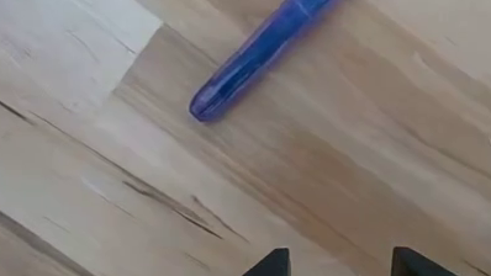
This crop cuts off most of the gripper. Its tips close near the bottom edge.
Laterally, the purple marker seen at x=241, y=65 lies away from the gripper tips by 3.4 cm to the left.
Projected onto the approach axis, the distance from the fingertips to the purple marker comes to 5.4 cm.
